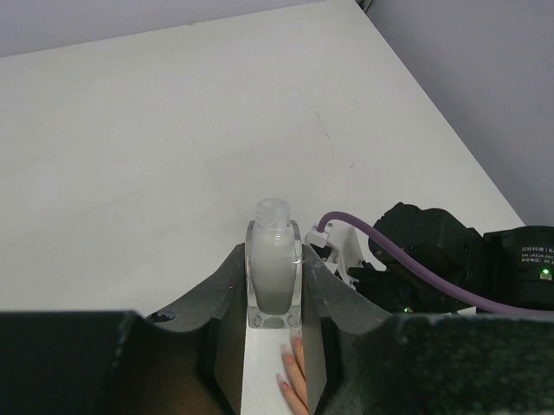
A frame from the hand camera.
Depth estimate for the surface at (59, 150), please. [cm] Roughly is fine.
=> 44 cm.
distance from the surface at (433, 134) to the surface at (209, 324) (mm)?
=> 705 mm.
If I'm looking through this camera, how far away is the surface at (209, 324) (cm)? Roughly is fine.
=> 7 cm.
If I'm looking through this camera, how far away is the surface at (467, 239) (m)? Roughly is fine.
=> 0.28 m.
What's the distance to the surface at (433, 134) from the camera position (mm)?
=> 670 mm.
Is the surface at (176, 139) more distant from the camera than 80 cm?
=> No.
